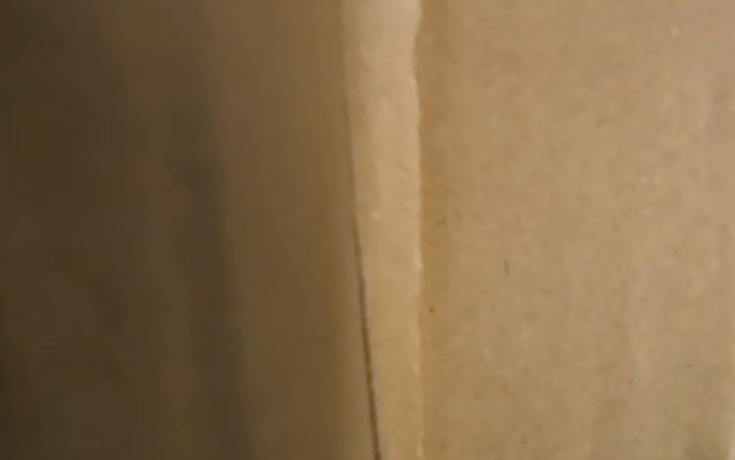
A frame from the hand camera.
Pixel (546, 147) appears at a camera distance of 6 centimetres.
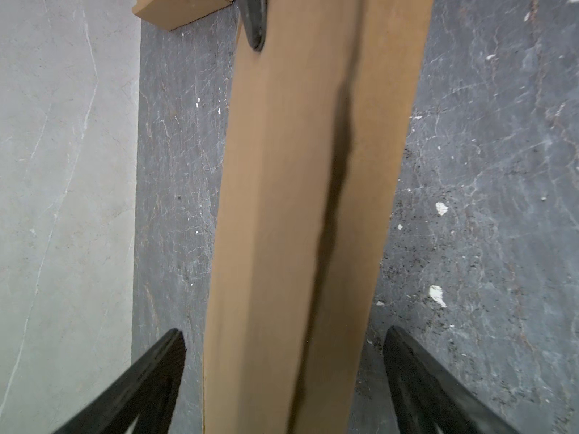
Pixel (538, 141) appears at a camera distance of 13 centimetres.
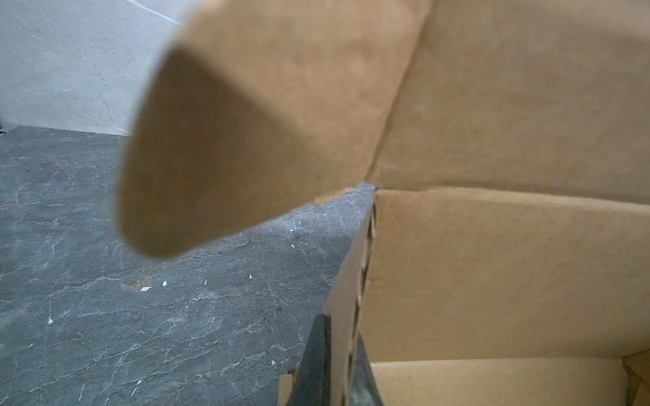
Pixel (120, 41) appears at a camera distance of 39 centimetres.
